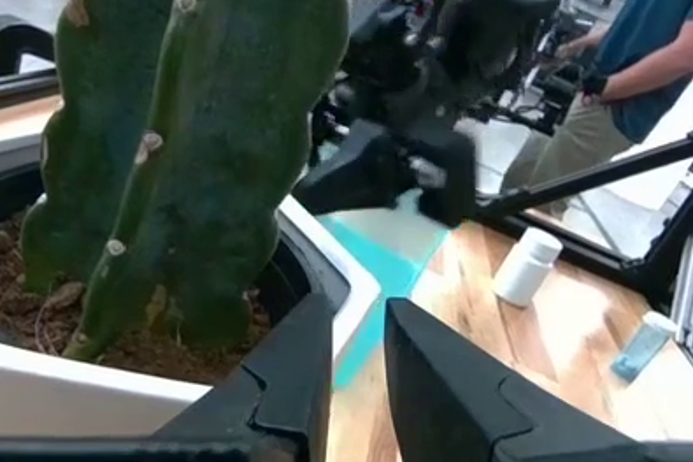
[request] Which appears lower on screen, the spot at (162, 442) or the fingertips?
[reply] the spot at (162, 442)
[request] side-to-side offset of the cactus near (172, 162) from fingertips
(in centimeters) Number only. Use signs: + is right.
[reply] -4.4
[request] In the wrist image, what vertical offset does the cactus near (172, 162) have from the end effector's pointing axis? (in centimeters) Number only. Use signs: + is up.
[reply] +2.3
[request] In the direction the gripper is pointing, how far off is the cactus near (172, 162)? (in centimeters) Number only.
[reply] 3.8
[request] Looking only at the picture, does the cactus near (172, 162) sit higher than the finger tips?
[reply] yes
